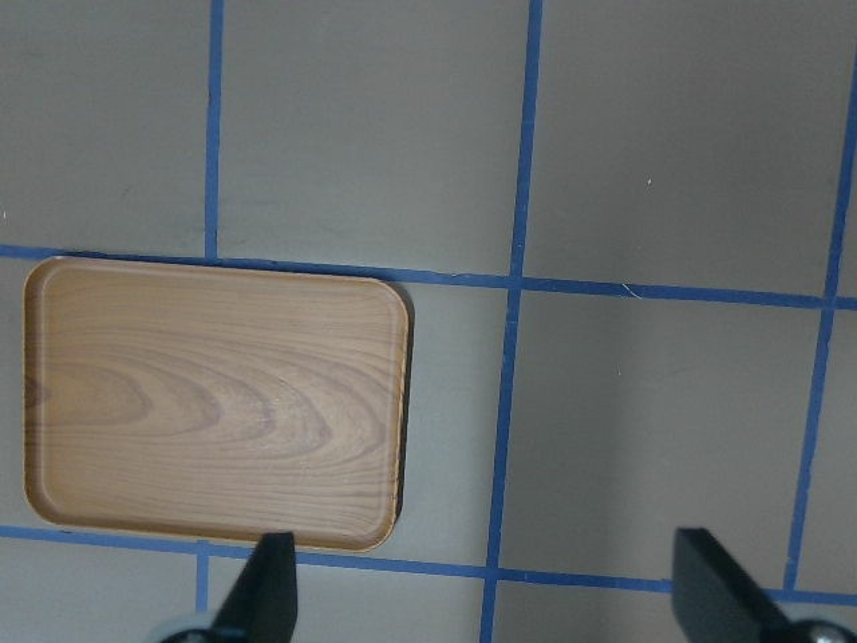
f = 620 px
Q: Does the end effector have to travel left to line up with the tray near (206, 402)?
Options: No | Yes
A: Yes
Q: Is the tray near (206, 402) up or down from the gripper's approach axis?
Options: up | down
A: down
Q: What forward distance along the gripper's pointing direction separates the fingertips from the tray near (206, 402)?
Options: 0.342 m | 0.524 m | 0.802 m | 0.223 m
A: 0.342 m
